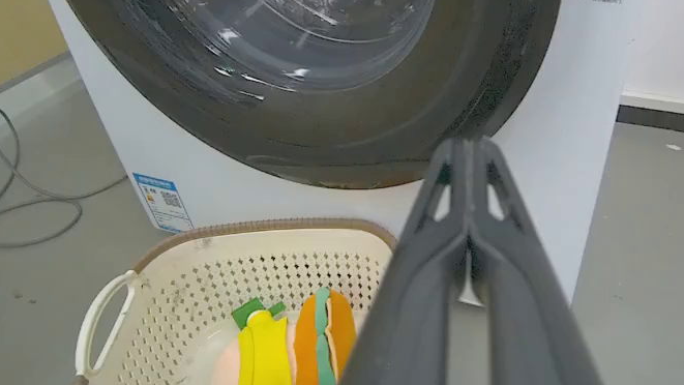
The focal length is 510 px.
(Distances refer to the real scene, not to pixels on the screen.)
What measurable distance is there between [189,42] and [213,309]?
1.104 feet

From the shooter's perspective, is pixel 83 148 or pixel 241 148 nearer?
pixel 241 148

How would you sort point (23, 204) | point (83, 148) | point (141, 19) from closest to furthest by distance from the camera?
point (141, 19), point (23, 204), point (83, 148)

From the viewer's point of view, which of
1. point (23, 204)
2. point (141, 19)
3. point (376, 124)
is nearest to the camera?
point (376, 124)

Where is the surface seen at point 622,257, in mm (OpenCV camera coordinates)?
(414, 102, 709)

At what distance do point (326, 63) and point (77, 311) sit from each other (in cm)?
52.2

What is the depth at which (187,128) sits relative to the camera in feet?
1.957

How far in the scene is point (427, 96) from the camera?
43.5 centimetres

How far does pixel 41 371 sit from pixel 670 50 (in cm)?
105.3

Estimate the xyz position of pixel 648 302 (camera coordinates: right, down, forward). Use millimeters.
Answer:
(416, 157, 650)

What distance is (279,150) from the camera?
0.556m

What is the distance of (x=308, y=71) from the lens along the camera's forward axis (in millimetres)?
541

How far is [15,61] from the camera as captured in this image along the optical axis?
1188 millimetres

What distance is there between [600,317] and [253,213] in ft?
1.575

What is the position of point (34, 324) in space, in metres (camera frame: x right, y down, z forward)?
(-0.402, 0.172, 0.800)

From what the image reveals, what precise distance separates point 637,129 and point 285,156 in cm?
74.0

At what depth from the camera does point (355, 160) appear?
1.689 ft

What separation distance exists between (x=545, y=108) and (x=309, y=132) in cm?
23.3

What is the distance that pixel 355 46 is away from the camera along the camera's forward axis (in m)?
0.504

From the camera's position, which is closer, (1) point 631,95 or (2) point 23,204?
(1) point 631,95

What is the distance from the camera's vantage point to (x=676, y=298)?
646 mm

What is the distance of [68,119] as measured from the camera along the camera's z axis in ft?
3.973

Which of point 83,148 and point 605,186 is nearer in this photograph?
point 605,186
